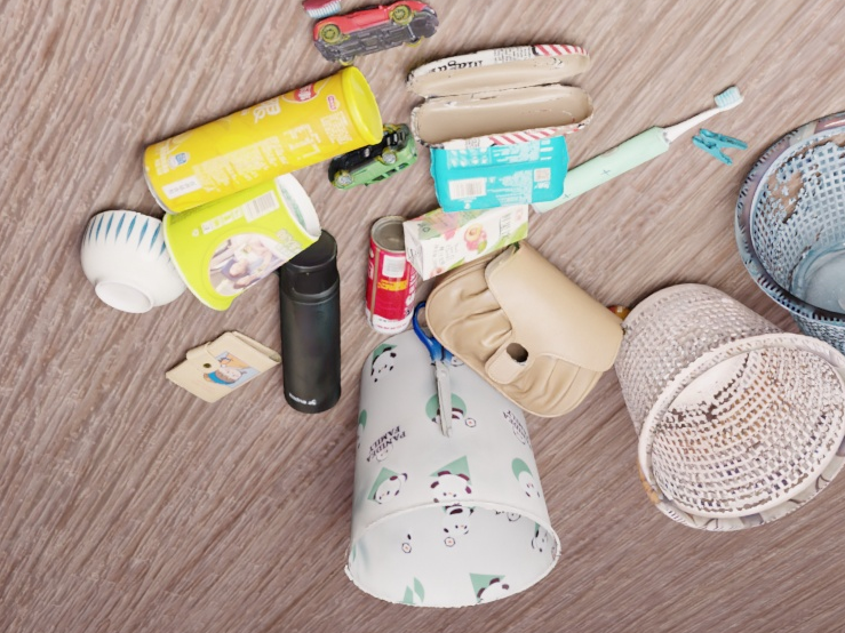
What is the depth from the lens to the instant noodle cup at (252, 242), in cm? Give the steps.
Edges: (175, 269), (319, 220)
Physical size across the view ≈ 14.8 cm
Apparent size = sqrt((319 - 175)^2 + (269 - 220)^2) = 152 px
Focal length ≈ 1050 px
Depth = focal length * physical size / apparent size = 1050 * 14.8 / 152 = 102.2 cm
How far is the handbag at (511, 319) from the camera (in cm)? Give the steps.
Edges: (448, 271), (592, 388)
Physical size across the view ≈ 19.6 cm
Apparent size = sqrt((592 - 448)^2 + (388 - 271)^2) = 186 px
Depth = focal length * physical size / apparent size = 1050 * 19.6 / 186 = 110.6 cm
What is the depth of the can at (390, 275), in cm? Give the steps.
Edges: (394, 215), (388, 335)
Physical size across the view ≈ 12.6 cm
Apparent size = sqrt((394 - 388)^2 + (335 - 215)^2) = 120 px
Depth = focal length * physical size / apparent size = 1050 * 12.6 / 120 = 110.2 cm
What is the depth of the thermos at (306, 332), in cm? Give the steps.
Edges: (322, 231), (328, 409)
Physical size across the view ≈ 19.6 cm
Apparent size = sqrt((328 - 322)^2 + (409 - 231)^2) = 178 px
Depth = focal length * physical size / apparent size = 1050 * 19.6 / 178 = 115.6 cm
